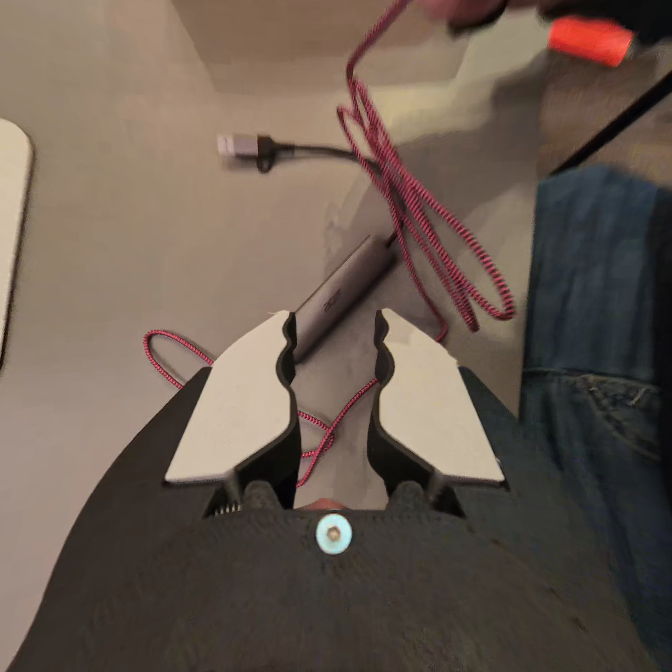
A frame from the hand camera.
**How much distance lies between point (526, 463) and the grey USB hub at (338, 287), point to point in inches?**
6.4 inches.

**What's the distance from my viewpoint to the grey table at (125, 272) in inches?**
9.1 inches.

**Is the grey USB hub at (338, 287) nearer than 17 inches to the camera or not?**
Yes.

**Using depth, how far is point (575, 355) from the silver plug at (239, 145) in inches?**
12.7 inches.

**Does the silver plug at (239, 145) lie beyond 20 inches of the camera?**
No.

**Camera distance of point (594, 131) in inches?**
37.2 inches.

